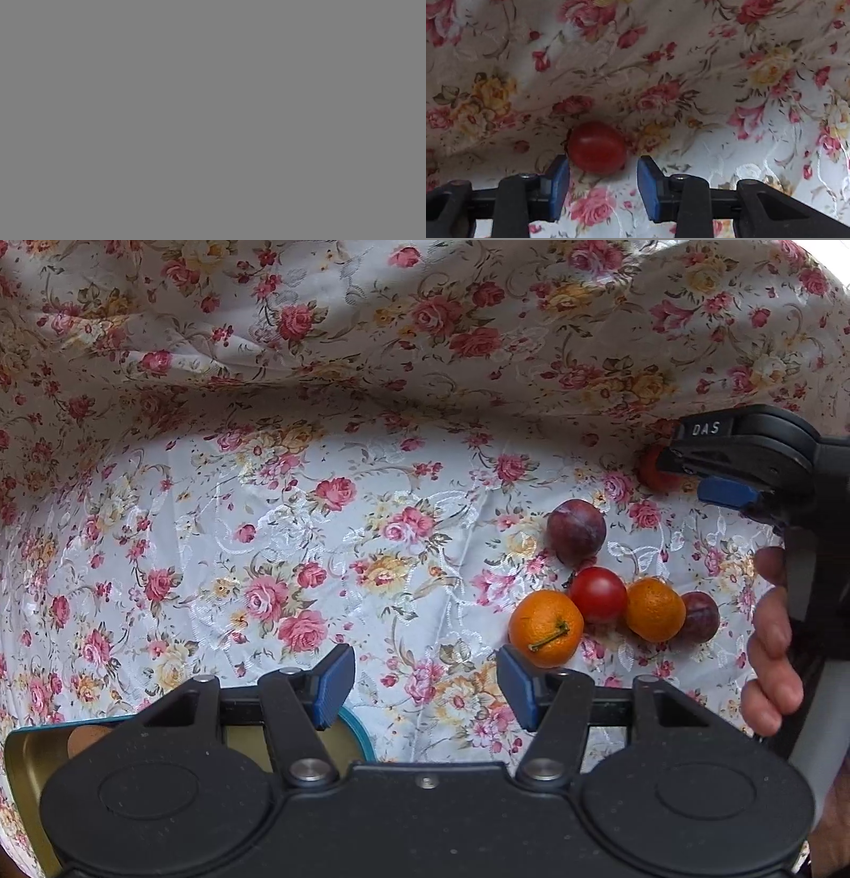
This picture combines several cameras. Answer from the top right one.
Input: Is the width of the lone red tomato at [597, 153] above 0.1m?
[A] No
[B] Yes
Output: A
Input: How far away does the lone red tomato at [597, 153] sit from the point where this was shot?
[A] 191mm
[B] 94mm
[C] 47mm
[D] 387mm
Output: A
